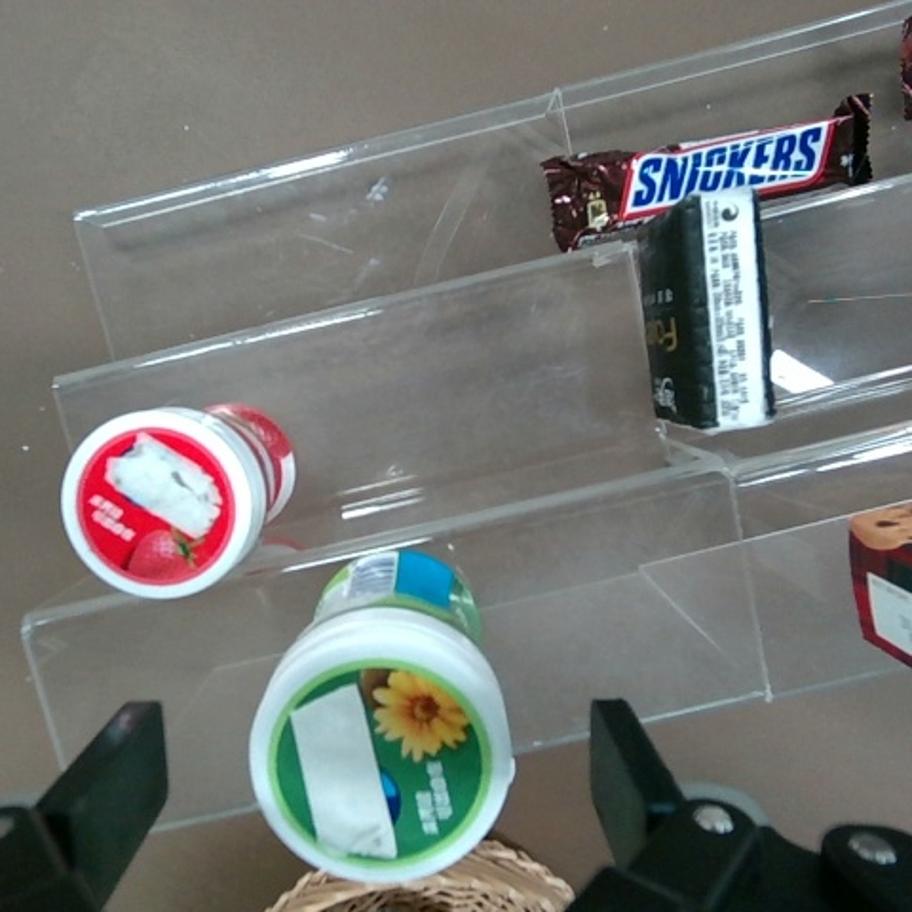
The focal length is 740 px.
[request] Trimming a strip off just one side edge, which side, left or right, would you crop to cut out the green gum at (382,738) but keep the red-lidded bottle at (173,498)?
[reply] Right.
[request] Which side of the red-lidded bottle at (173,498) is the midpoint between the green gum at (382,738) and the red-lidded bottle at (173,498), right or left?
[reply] Right.
